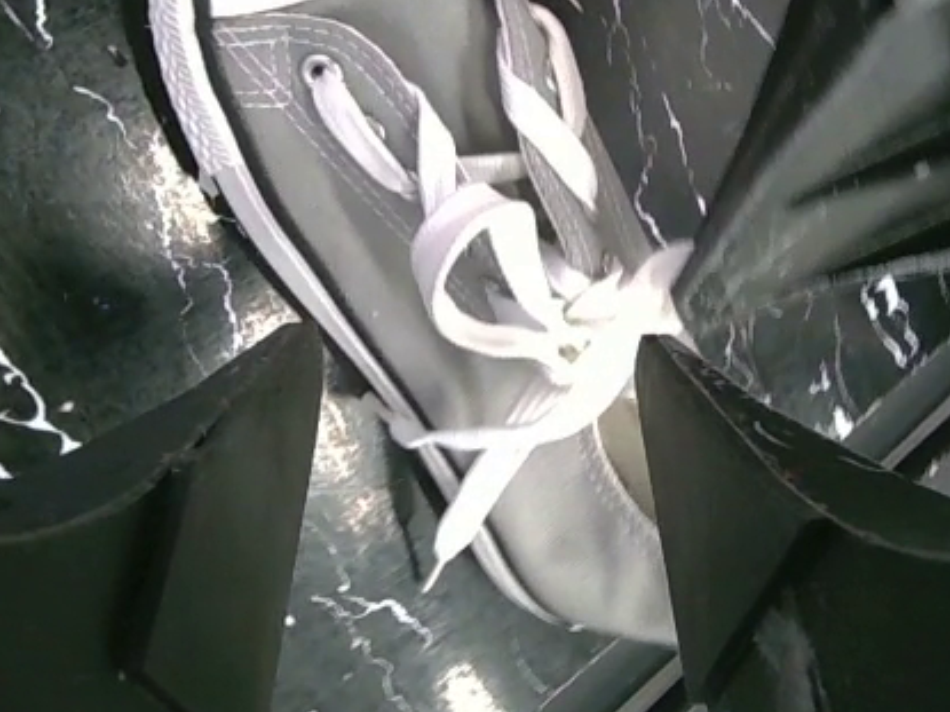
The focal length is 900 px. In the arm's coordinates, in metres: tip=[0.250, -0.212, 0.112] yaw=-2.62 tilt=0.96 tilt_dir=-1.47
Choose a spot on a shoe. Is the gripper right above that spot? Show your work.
Shoe: pixel (378, 101)
Going straight down, the gripper lands at: (323, 308)
Gap right in the picture ~ 0.003 m
Gap up in the picture ~ 0.047 m
Picture right, in the arm's axes = (cos(yaw), sin(yaw)) = (cos(-2.62), sin(-2.62)) = (-0.867, -0.498)
Picture up, in the arm's axes = (-sin(yaw), cos(yaw)) = (0.498, -0.867)
Move = gap right * picture right + gap up * picture up = 0.003 * (-0.867, -0.498) + 0.047 * (0.498, -0.867) = (0.021, -0.042) m
Target = tip + move = (0.250, -0.212) + (0.021, -0.042) = (0.271, -0.254) m
Length of the move = sqrt(0.021**2 + (-0.042)**2) = 0.047 m
Lined up (within 0.02 m)? 0.047 >= 0.02, so no
